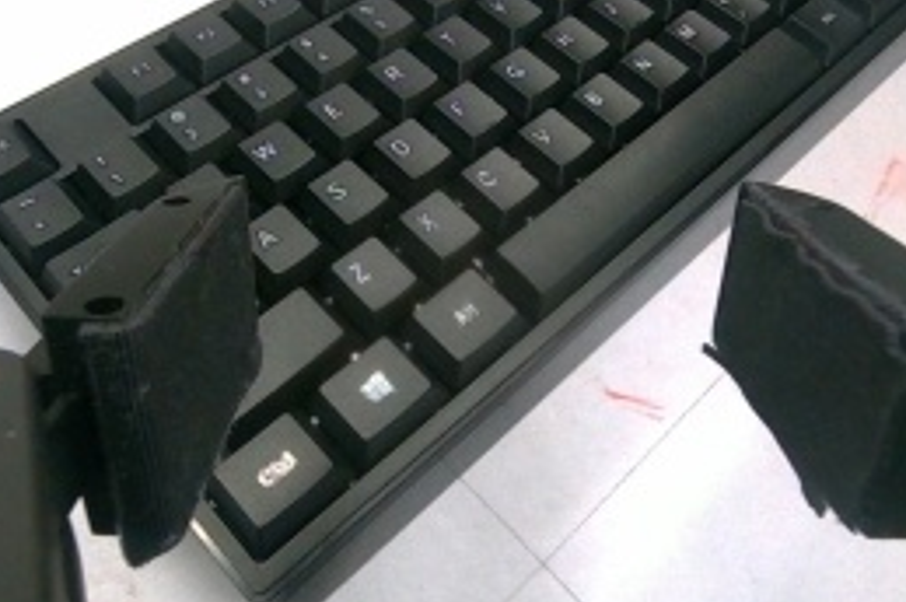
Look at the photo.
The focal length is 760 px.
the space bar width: 17 mm.
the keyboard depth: 187 mm.
